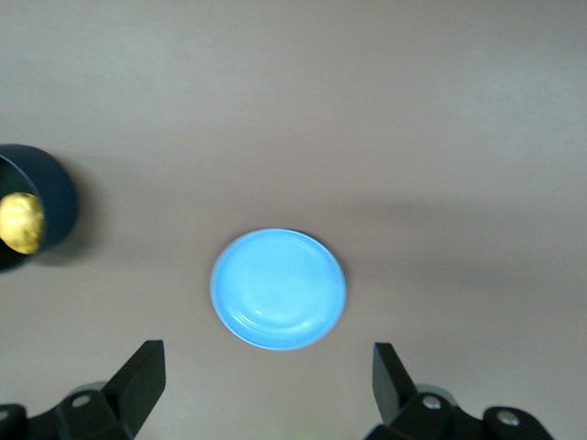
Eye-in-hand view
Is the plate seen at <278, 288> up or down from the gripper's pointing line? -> down
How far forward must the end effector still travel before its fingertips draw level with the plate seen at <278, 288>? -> 37.5 centimetres
